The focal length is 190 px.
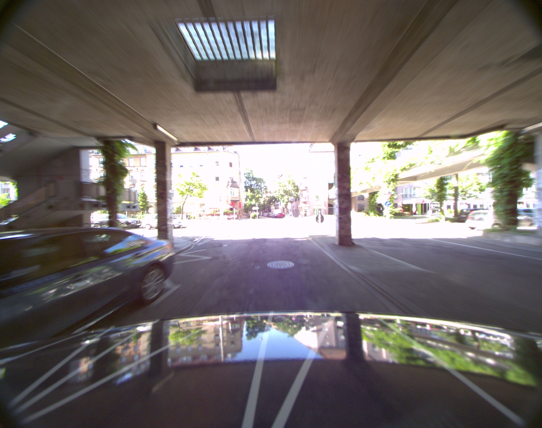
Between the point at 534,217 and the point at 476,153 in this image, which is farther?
the point at 476,153

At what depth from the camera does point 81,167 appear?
990 centimetres

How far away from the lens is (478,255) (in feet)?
23.2

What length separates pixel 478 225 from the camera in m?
13.3

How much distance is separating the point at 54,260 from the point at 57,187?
9.33m

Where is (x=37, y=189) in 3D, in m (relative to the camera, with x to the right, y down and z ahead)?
(-12.20, -1.40, 9.92)

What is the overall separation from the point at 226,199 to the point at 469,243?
41.1 meters

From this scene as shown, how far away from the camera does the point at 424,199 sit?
4021 cm

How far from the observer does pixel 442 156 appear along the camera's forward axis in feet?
45.3

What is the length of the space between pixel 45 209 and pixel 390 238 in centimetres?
1725

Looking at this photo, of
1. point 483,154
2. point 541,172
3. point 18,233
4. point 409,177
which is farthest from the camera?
point 409,177

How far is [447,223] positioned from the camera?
1906 cm

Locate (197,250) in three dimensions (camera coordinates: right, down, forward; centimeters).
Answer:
(-352, 162, 900)

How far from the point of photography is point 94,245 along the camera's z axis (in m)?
2.81

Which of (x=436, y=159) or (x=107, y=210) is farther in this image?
(x=436, y=159)

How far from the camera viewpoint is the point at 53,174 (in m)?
9.93

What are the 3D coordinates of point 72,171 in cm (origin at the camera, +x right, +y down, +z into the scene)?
(-1029, -231, 981)

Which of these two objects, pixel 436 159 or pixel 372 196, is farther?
pixel 372 196

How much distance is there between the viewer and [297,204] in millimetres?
49014

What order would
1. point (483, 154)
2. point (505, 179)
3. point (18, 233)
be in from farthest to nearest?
point (483, 154), point (505, 179), point (18, 233)

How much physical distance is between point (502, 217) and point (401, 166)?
905cm

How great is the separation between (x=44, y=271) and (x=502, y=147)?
638 inches

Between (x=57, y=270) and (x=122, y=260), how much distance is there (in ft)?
2.88
